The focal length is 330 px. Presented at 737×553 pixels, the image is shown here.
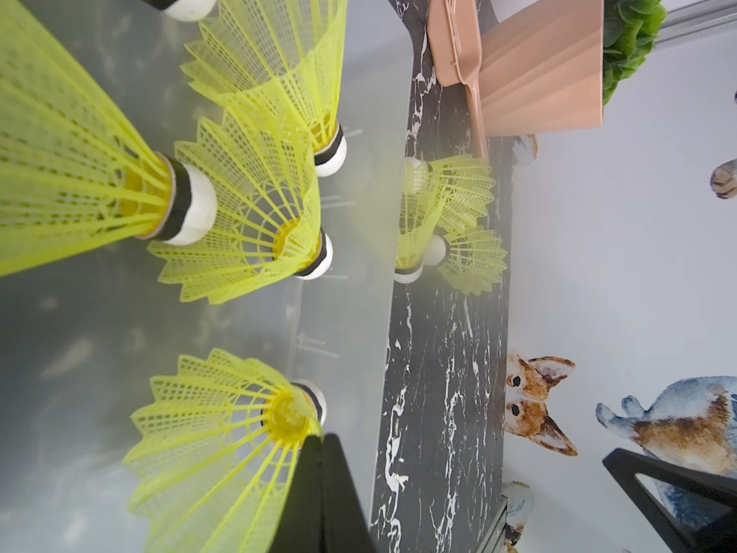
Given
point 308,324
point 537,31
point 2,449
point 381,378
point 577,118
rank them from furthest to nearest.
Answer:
point 577,118, point 537,31, point 308,324, point 381,378, point 2,449

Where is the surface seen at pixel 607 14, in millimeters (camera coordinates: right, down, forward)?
(216, -226, 331)

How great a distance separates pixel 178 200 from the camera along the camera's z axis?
8.9cm

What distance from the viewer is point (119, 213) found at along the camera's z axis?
0.073 metres

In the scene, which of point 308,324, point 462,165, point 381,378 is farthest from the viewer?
point 462,165

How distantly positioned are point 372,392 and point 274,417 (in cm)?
4.5

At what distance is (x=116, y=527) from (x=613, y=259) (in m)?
0.687

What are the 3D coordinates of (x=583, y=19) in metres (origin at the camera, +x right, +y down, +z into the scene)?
(0.189, -0.216, 0.320)

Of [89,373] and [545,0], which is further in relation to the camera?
[545,0]

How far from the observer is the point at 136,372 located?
11.0 centimetres

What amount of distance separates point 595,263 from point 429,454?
0.444 meters

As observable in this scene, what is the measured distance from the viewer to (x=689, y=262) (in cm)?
55.3

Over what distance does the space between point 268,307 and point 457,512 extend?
0.393 metres

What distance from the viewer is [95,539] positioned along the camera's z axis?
102 millimetres

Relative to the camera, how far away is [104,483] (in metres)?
0.103

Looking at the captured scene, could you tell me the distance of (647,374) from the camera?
567 millimetres

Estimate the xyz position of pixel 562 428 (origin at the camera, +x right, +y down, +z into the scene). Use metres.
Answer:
(0.315, 0.236, 0.615)

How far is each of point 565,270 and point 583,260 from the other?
2.9 cm

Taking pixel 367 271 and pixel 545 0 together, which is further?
pixel 545 0

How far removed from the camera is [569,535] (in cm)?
60.6

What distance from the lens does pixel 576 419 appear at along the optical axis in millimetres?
607
